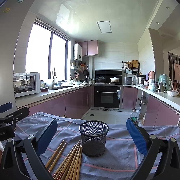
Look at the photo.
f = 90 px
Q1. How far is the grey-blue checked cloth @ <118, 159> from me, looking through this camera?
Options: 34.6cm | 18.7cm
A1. 18.7cm

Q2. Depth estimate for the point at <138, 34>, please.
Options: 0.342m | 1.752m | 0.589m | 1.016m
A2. 1.752m

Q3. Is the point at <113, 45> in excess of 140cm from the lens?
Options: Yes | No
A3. Yes

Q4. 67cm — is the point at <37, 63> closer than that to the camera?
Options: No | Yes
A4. No

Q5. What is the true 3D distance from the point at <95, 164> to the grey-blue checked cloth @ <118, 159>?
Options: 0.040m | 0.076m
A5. 0.076m

